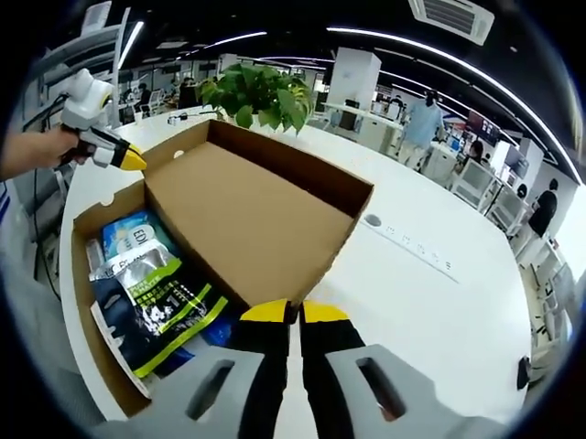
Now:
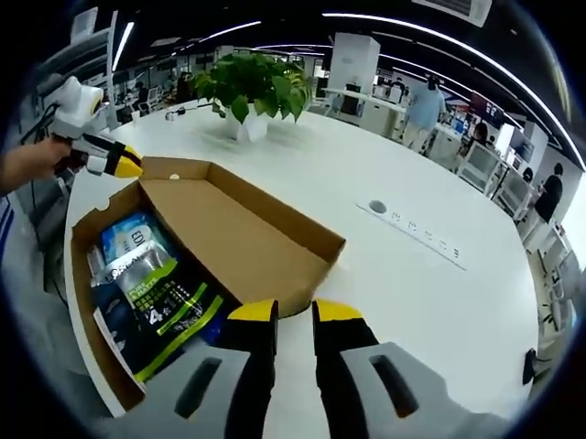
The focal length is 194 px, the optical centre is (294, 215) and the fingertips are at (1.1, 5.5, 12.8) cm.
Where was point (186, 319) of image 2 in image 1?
[189, 318]
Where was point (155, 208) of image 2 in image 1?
[159, 206]
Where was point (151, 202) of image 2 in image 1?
[155, 200]
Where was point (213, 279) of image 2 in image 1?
[218, 278]
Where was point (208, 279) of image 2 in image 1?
[212, 279]
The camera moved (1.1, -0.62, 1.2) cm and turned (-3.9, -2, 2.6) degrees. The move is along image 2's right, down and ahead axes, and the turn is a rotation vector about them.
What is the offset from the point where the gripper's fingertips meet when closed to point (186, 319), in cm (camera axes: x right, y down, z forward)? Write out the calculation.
In image 1: (189, 318)
Lens distortion: too large to triangulate
Depth by eye ≈ 13.0 cm
Right of the camera ≈ -9.3 cm
Down from the camera ≈ 9.0 cm
From the fingertips = (right, down, depth) - fingertips = (-9.3, 9.0, 13.0) - (1.1, 5.5, 12.8) = (-10.4, 3.5, 0.2) cm
If I closed now, would that point be between the fingertips? no
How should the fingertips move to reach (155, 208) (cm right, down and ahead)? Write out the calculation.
In image 1: (159, 206)
Lens distortion: too large to triangulate
Depth by eye ≈ 20.0 cm
Right of the camera ≈ -17.7 cm
Down from the camera ≈ -0.9 cm
From the fingertips = (right, down, depth) - fingertips = (-17.7, -0.9, 20.0) - (1.1, 5.5, 12.8) = (-18.8, -6.4, 7.2) cm
If I closed now, would that point be between the fingertips? no
